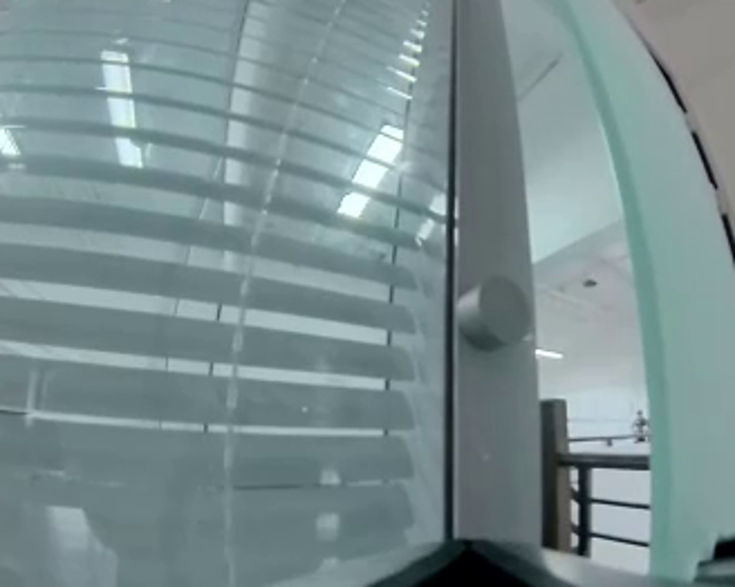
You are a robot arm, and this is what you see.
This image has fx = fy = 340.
Measured from the camera, the point at (x=447, y=90) sits behind the round knob at pixel (x=491, y=312) by 5.9 cm.
Comparing the point at (x=559, y=487) and the point at (x=523, y=478), the smaller distance from the camera belongs to the point at (x=523, y=478).
